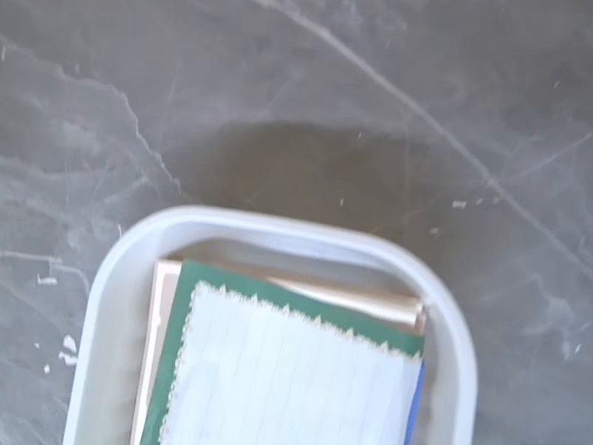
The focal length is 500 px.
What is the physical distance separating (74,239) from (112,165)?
4.9cm

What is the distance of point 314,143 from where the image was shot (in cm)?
27.9

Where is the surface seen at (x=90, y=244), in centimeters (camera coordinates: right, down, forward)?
(-12.7, 1.2, 29.3)

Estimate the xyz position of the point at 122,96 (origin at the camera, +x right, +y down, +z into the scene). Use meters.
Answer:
(-0.109, -0.073, 0.297)

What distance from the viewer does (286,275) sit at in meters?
0.25

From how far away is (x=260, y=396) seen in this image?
0.711 ft

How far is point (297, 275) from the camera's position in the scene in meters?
0.25

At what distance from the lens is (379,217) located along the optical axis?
272 mm

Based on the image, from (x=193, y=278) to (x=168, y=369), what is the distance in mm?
40

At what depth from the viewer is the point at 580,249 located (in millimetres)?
258

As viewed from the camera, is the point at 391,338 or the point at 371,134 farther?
the point at 371,134

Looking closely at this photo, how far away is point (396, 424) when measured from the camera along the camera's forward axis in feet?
0.69

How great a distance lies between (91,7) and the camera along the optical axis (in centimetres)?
30.4

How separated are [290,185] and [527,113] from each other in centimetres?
12.3

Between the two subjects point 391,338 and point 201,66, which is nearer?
point 391,338

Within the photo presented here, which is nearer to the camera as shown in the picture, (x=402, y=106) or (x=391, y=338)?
(x=391, y=338)

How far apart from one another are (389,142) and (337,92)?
39 mm
